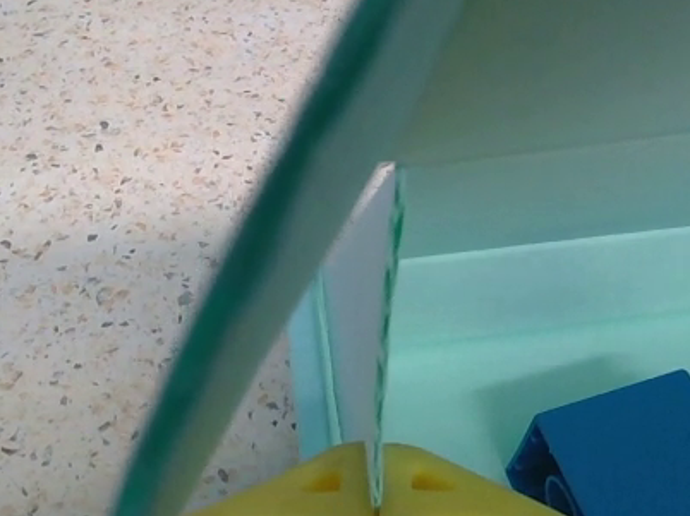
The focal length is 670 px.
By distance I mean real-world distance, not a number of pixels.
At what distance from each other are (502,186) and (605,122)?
24 mm

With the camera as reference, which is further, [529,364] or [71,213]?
[71,213]

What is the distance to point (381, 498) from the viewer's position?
75 mm

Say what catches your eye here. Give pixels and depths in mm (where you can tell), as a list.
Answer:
- cube (642, 465): 133 mm
- box (625, 55)

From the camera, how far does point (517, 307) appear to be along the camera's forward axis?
17.4cm

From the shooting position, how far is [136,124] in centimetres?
24.1

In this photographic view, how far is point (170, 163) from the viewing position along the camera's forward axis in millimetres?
230

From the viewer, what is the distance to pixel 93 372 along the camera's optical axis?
0.182m

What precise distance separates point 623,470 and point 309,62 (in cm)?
19.3

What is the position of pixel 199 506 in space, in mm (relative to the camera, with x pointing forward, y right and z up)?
(161, -34, -59)

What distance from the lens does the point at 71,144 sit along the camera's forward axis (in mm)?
235

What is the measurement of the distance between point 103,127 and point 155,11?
2.95 inches

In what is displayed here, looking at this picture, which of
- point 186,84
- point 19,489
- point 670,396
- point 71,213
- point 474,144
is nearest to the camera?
point 474,144

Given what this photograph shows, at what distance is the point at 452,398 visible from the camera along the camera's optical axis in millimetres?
177

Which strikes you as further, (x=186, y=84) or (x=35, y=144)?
(x=186, y=84)

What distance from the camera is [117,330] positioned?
7.47 inches

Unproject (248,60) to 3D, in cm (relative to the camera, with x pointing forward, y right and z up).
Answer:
(26.5, -3.8, 7.9)

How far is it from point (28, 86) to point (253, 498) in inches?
8.96
